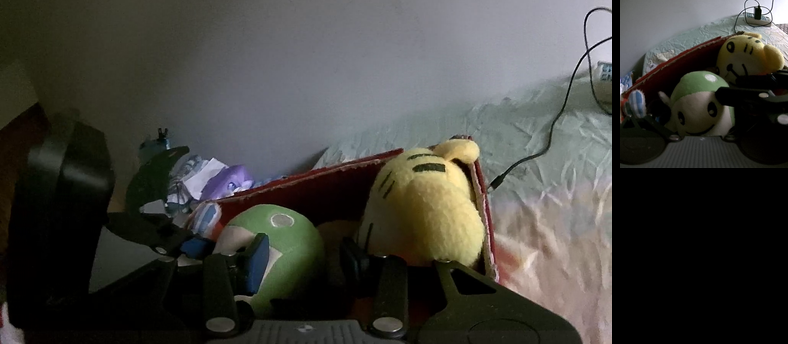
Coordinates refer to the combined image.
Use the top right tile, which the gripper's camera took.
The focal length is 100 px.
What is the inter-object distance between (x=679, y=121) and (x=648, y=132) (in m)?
0.040

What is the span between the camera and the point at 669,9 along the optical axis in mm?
342

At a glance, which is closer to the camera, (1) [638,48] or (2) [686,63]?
(2) [686,63]

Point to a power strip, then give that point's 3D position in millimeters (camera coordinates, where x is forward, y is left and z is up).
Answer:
(751, 20), at (393, -256, 344)

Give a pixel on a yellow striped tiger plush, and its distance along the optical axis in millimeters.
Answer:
(745,57), 124 millimeters

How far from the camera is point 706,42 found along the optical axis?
166mm

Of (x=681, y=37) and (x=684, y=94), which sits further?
(x=681, y=37)

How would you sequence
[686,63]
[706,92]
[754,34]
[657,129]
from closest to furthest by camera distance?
[657,129]
[706,92]
[754,34]
[686,63]

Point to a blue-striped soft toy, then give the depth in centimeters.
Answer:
[636,102], 11.2 centimeters

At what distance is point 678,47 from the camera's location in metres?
0.403

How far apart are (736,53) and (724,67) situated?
31 mm

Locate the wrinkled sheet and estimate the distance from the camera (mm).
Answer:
(693, 37), 418 mm

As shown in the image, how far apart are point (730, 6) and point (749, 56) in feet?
1.730

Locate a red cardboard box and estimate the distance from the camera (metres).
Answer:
(687, 51), 0.162 metres

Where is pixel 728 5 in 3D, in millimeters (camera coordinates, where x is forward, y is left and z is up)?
(413, -147, 465)

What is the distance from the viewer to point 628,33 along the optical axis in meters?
0.329

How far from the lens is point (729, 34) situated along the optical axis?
0.382 meters

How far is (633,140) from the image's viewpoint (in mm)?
43

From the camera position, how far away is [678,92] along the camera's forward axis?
0.099m

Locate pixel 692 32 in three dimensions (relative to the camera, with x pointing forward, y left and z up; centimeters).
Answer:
(45.0, 6.1, 27.0)

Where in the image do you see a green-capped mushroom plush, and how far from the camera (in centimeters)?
(700, 103), 8.7 centimeters

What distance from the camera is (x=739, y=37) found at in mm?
134

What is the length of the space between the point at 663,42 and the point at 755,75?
50.2 centimetres
